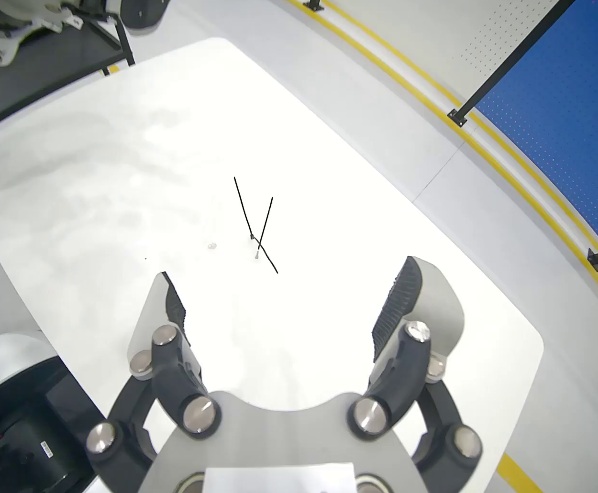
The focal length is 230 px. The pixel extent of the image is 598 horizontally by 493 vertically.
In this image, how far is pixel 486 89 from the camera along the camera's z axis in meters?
1.29

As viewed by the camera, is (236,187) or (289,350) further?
(236,187)

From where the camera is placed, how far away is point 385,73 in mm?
1550

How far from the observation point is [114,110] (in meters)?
0.38

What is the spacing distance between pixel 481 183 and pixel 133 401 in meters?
1.98

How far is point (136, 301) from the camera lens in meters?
0.30

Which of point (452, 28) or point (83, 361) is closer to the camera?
point (83, 361)

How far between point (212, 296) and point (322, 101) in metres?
1.41

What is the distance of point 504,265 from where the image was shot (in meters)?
1.33

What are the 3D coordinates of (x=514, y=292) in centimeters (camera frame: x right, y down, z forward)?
(121.6, 26.6, 128.5)

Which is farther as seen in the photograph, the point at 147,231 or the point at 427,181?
the point at 427,181

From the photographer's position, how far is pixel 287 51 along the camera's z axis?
1.39m

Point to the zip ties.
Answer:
(252,236)

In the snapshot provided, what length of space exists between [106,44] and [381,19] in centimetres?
145.6

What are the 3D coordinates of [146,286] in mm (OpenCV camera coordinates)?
(-209, 57, 309)

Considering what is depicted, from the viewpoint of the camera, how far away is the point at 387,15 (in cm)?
127.5

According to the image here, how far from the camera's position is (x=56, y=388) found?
43.5 cm

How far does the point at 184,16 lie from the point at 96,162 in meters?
1.57
